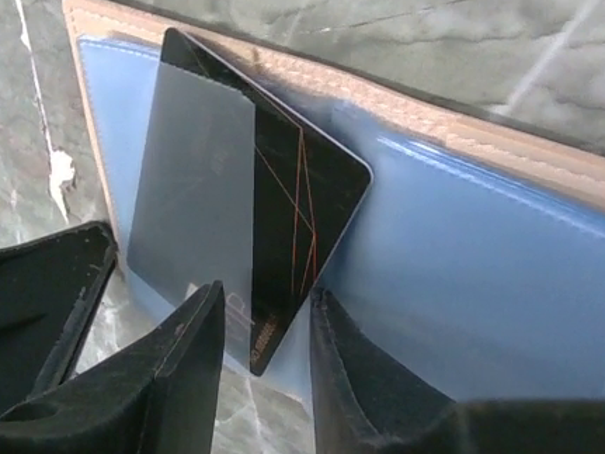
**Question:** Suppose the image is cut in two down the middle and only the right piece is saved. Is the black card seen at 208,236 in the saved piece?
**Answer:** No

**Question:** Would pulling the black card seen at 208,236 to the left bring it closer to the centre of the photo?
**Answer:** No

